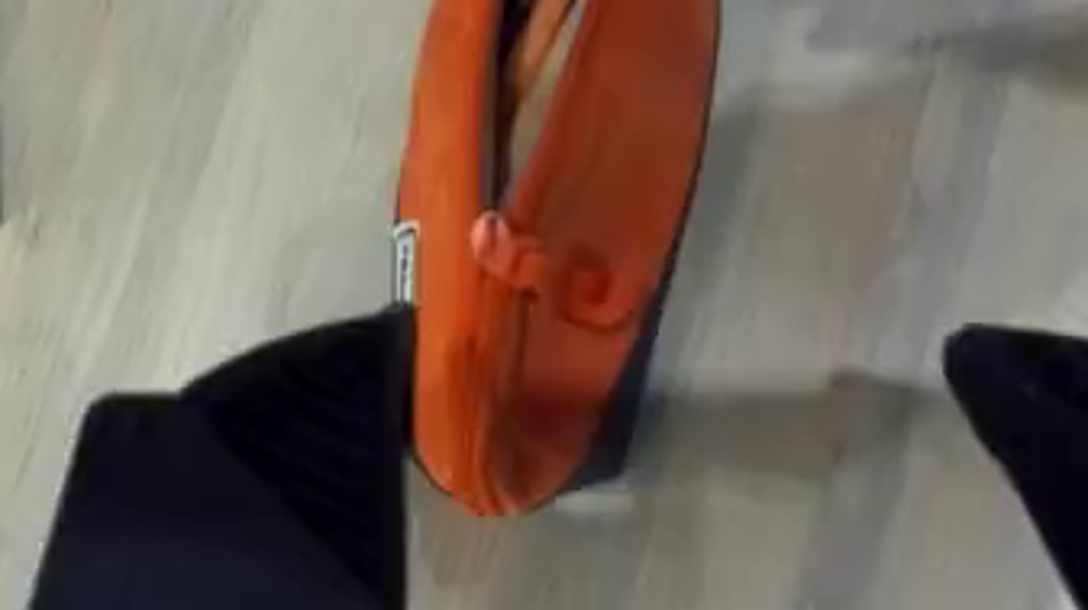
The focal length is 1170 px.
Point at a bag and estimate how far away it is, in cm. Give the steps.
Position in the image: (573, 27)
Edges: (414, 103), (702, 144)
Span in pixels = sqrt((702 - 414)^2 + (144 - 103)^2) = 291 px
Real span ≈ 8.3 cm
Depth = focal length * real span / span in pixels = 1170 * 8.3 / 291 = 33.4 cm
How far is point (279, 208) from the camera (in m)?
0.412
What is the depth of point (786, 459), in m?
0.363
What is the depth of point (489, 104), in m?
0.307
